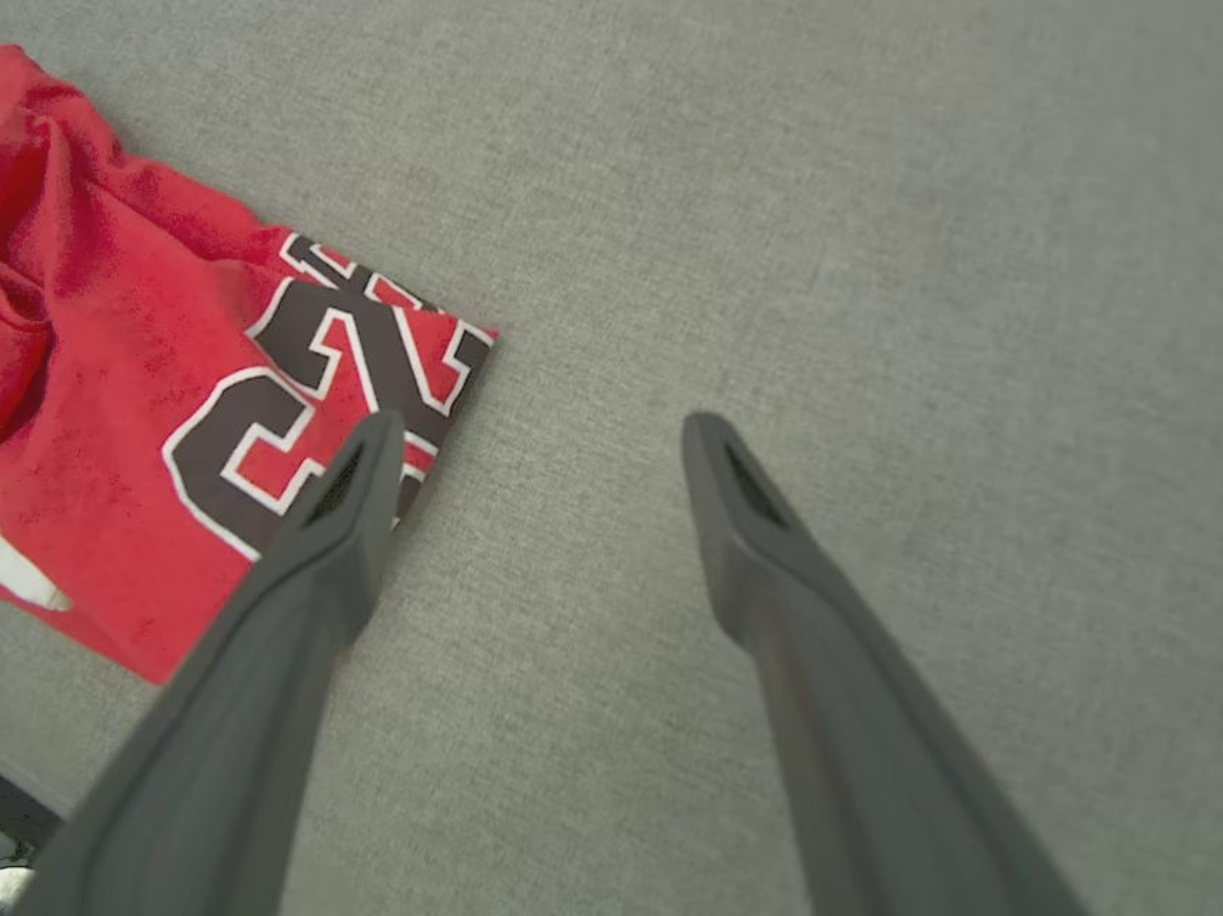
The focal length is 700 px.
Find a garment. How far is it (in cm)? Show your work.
Pixel: (192, 344)
Endpoints: (14, 545), (223, 195)
Size in pixels = √((223 - 14)² + (545 - 195)²) = 408 px
Actual size ≈ 12.6 cm
Distance = focal length × actual size / size in pixels = 700 × 12.6 / 408 = 21.6 cm
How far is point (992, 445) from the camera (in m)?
0.208
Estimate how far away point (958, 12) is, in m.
0.254
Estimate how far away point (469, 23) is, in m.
0.265
